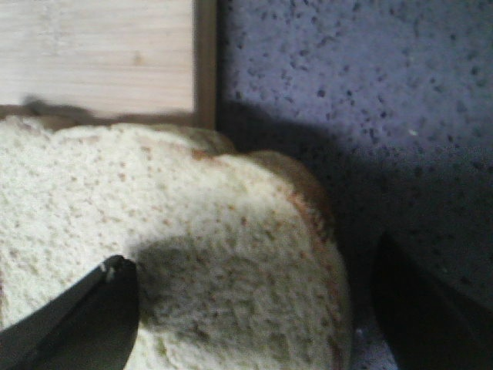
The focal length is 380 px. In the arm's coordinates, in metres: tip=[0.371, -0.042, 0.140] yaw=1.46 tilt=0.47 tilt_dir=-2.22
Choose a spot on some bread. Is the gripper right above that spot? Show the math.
Bread: at (225, 230)
Spot straight below the gripper: (253, 280)
Error right in the picture ≈ -0.007 m
Error up in the picture ≈ 0.016 m
Picture right, in the arm's axes = (cos(yaw), sin(yaw)) = (cos(1.46), sin(1.46)) = (0.111, 0.994)
Picture up, in the arm's axes = (-sin(yaw), cos(yaw)) = (-0.994, 0.111)
Move = error right × picture right + error up × picture up = -0.007 × (0.111, 0.994) + 0.016 × (-0.994, 0.111) = (-0.017, -0.005) m
New position = tip + move = (0.371, -0.042) + (-0.017, -0.005) = (0.354, -0.047) m
Length of the move = √((-0.017)² + (-0.005)²) = 0.018 m
Lined up (within 0.02 m)? 0.018 < 0.02, so yes
